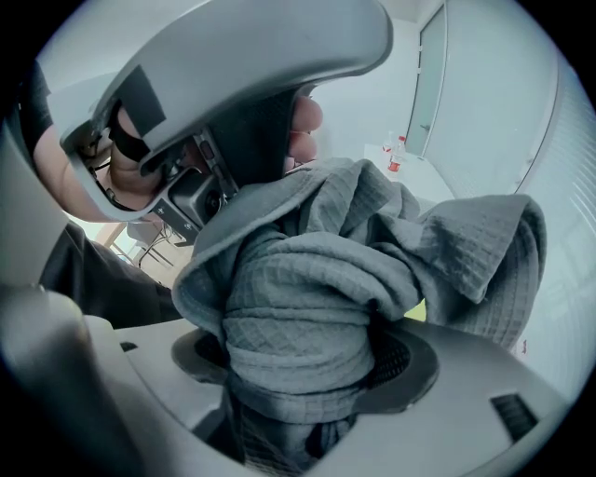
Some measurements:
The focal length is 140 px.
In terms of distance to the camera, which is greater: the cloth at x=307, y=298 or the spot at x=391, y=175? the spot at x=391, y=175
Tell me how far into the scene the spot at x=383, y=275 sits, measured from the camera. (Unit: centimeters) about 6.3 centimeters
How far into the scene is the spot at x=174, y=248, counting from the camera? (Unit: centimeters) about 155.0 centimeters
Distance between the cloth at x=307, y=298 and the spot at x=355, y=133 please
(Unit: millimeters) about 2564 millimeters
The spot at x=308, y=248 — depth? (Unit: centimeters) about 6.9 centimeters
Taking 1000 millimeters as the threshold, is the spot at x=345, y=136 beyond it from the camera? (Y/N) Y
